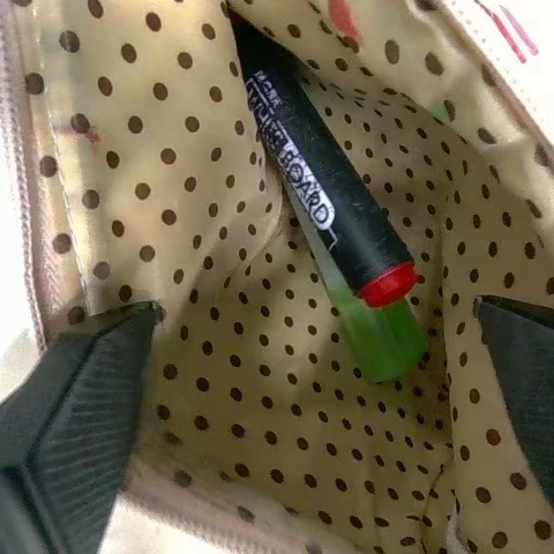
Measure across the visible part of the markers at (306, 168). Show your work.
Real size ≈ 1.8 cm
Edges: (287, 180), (339, 149)
Size in the image = √((339 − 287)² + (180 − 149)²) = 61 px
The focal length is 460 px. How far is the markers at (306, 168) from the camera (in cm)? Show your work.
Depth = focal length × real size ÷ size in the image = 460 × 1.8 ÷ 61 = 13.6 cm
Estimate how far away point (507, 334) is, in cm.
8.6
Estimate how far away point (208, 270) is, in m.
0.125
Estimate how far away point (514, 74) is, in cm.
6.7
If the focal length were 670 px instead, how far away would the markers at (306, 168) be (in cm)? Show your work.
Depth = focal length × real size ÷ size in the image = 670 × 1.8 ÷ 61 = 19.8 cm
